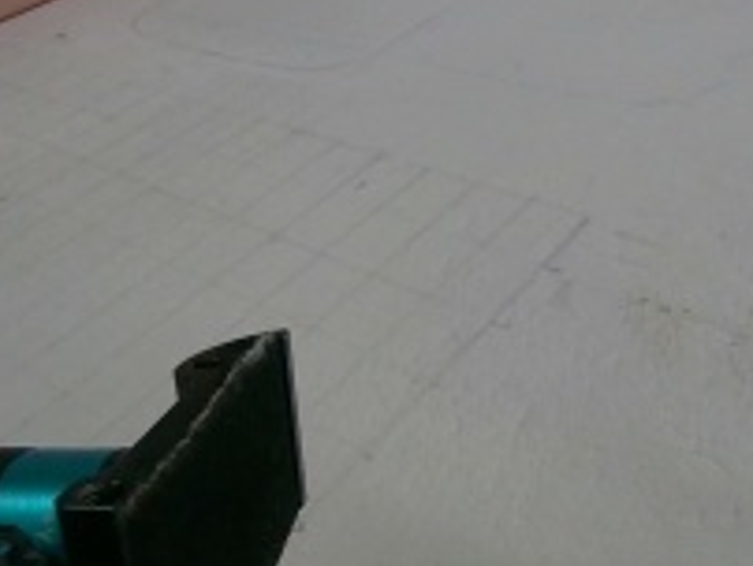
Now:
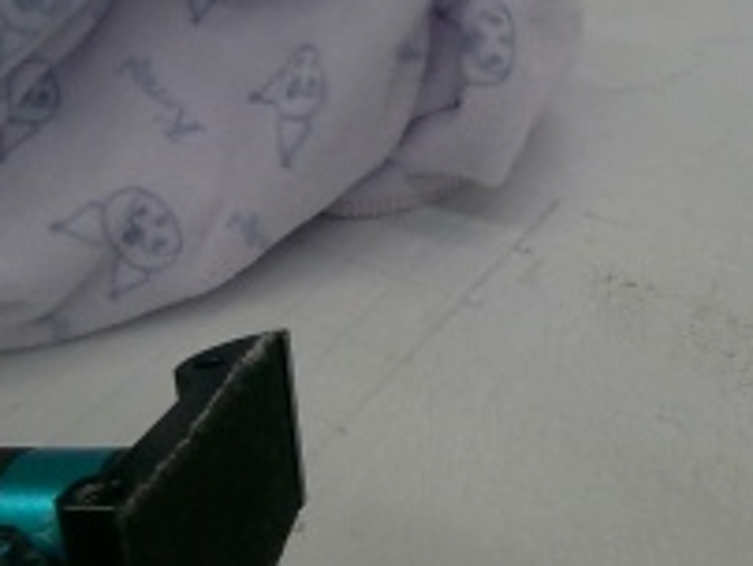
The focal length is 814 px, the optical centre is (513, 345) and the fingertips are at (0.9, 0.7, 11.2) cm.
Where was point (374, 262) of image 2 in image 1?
[398, 279]
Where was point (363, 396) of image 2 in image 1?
[389, 421]
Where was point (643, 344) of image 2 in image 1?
[679, 372]
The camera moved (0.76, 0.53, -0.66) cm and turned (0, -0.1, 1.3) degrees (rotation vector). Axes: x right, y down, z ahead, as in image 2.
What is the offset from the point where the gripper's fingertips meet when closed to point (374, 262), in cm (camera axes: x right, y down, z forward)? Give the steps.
In image 1: (398, 279)
Lens distortion: small
Without the rotation = (398, 279) rotated by (0, 0.1, -1.3) degrees = (398, 282)
Parallax in x = 398 - 374 = 24 px
Pixels from centre = 398 - 513 = -115 px
Depth = (focal length · move right - pixels from centre · move ahead) / parallax = (814 · 0.76 - (-115) · (-0.66)) / 24 = (618.64 - 75.9) / 24 = 542.74 / 24 = 22.6 cm
Right of the camera = (x - centre x) · depth / focal length = (374 - 513) · 22.6 / 814 = -3.9 cm
Down from the camera = (y - centre y) · depth / focal length = (262 - 345) · 22.6 / 814 = -2.3 cm
Offset = (right, down, depth) - fingertips = (-3.9, -2.3, 22.6) - (0.9, 0.7, 11.2) = (-4.8, -3.0, 11.4) cm
Between the fingers? no
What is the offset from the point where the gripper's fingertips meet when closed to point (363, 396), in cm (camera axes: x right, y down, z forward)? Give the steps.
In image 1: (389, 421)
Lens distortion: small
Without the rotation = (389, 421) rotated by (0, 0.1, -1.3) degrees = (392, 424)
Parallax in x = 392 - 363 = 29 px
Pixels from centre = 392 - 513 = -121 px
Depth = (focal length · move right - pixels from centre · move ahead) / parallax = (814 · 0.76 - (-121) · (-0.66)) / 29 = (618.64 - 79.86) / 29 = 538.78 / 29 = 18.6 cm
Right of the camera = (x - centre x) · depth / focal length = (363 - 513) · 18.6 / 814 = -3.4 cm
Down from the camera = (y - centre y) · depth / focal length = (396 - 345) · 18.6 / 814 = 1.2 cm
Offset = (right, down, depth) - fingertips = (-3.4, 1.2, 18.6) - (0.9, 0.7, 11.2) = (-4.3, 0.5, 7.4) cm
Between the fingers? no
